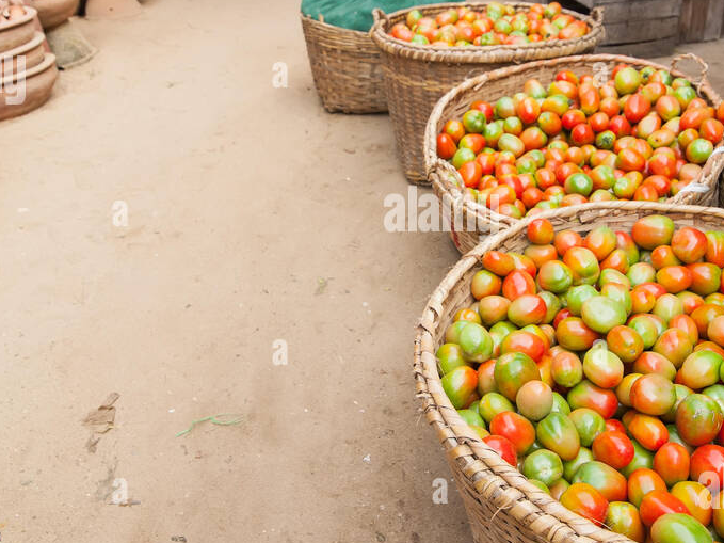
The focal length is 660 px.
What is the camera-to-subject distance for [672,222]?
2.07 meters

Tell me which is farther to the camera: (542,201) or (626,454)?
(542,201)

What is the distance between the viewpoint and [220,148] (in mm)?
4566

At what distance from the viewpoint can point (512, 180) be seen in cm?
255

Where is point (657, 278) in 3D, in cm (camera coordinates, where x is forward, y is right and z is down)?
(195, 92, 2)

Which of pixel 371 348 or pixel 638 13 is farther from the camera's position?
pixel 638 13

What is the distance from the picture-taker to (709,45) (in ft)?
16.6

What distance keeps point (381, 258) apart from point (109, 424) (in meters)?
1.40

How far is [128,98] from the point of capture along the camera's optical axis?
554cm

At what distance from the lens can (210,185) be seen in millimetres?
4148

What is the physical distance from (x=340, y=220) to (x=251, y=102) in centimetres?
197

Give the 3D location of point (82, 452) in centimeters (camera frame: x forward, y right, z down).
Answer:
(252, -98, 65)

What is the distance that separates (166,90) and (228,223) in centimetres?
240

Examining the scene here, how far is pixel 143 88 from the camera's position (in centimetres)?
572

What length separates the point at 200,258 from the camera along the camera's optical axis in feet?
11.4

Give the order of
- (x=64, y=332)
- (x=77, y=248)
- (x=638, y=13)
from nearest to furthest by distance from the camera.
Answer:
(x=64, y=332)
(x=77, y=248)
(x=638, y=13)

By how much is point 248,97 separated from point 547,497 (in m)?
4.56

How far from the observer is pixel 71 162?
4611mm

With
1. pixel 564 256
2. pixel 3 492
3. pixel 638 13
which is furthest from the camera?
pixel 638 13

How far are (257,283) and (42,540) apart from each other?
4.55ft

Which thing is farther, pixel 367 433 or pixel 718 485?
pixel 367 433

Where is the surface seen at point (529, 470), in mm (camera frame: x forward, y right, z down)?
(1480, 386, 455)

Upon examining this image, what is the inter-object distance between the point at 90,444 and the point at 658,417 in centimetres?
198
